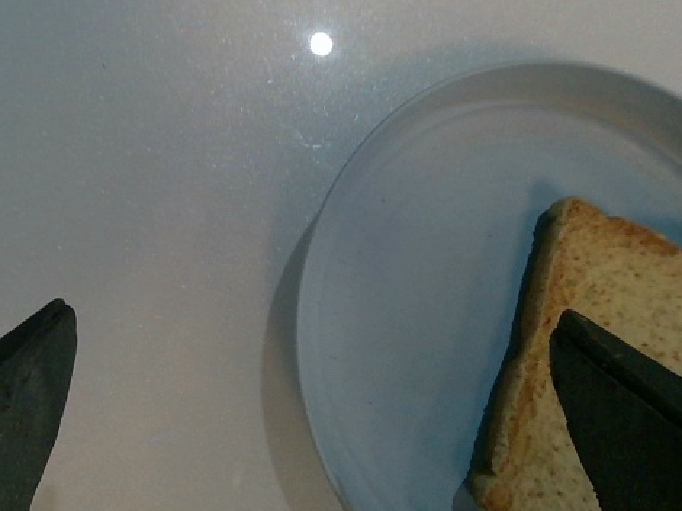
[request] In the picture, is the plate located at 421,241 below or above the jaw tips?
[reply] The plate located at 421,241 appears above the jaw tips in the picture.
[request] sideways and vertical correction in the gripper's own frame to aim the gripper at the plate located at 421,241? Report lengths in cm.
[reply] The sideways and vertical offset from the gripper's axis to the plate located at 421,241 is 5.4 cm to the right and 5.4 cm down.
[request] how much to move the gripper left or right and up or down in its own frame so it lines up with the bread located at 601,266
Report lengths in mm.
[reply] The sideways and vertical offset from the gripper's axis to the bread located at 601,266 is 113 mm to the right and 52 mm down.
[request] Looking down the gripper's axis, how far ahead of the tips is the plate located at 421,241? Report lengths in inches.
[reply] The approach-axis offset between the TCP and the plate located at 421,241 is 4.2 in.
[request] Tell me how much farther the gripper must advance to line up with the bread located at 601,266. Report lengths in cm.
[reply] Measured along the approach axis, the fingertips are short of the bread located at 601,266 by 8.8 cm.
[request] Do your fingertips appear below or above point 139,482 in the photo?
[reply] The fingertips appear above point 139,482 in the photo.
